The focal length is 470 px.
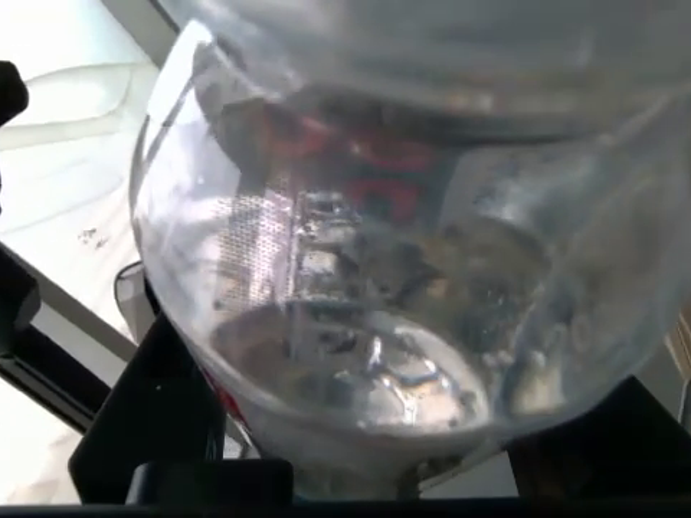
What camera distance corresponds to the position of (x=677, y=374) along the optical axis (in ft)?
1.591

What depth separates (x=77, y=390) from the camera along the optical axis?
0.329 meters

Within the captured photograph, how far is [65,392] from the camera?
324mm

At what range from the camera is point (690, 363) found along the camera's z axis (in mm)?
486

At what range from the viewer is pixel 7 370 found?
305mm
